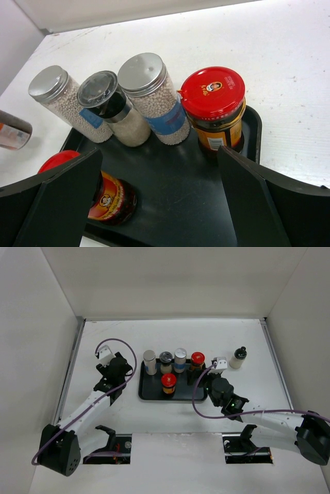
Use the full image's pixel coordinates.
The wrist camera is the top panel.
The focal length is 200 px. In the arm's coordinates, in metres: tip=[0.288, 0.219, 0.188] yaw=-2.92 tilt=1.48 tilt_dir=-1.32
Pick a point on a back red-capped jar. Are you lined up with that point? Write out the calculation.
Back red-capped jar: at (214, 103)
Going straight down, the gripper lands at: (200, 203)
Error right in the image: about 0.044 m
Error up in the image: about 0.059 m
Image right, in the arm's axes = (cos(yaw), sin(yaw)) = (cos(-2.92), sin(-2.92)) = (-0.976, -0.220)
Image up, in the arm's axes = (-sin(yaw), cos(yaw)) = (0.220, -0.976)
Move = error right * image right + error up * image up = 0.044 * (-0.976, -0.220) + 0.059 * (0.220, -0.976) = (-0.030, -0.067) m
New position = tip + move = (0.288, 0.219) + (-0.030, -0.067) = (0.258, 0.152) m
Length of the move = sqrt((-0.030)^2 + (-0.067)^2) = 0.073 m
Lined up (within 0.02 m)? 0.073 >= 0.02, so no
